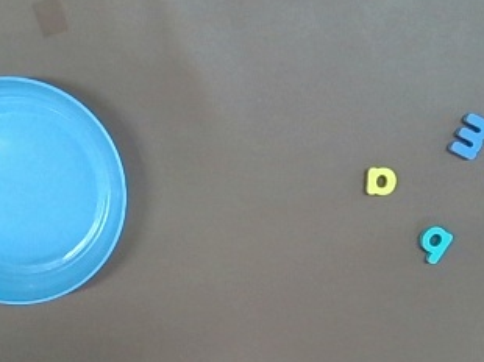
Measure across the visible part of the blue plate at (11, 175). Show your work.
Actual size ~ 19.8 cm
Edge pixels: (11, 78), (11, 303)
Size in pixels = 303 - 78 = 225 px
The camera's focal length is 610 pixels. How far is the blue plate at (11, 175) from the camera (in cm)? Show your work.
Depth = focal length * actual size / size in pixels = 610 * 19.8 / 225 = 53.7 cm
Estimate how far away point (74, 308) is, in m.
0.564
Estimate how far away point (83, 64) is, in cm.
52.6
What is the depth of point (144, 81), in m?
0.528
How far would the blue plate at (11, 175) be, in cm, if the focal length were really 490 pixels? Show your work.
Depth = focal length * actual size / size in pixels = 490 * 19.8 / 225 = 43.1 cm
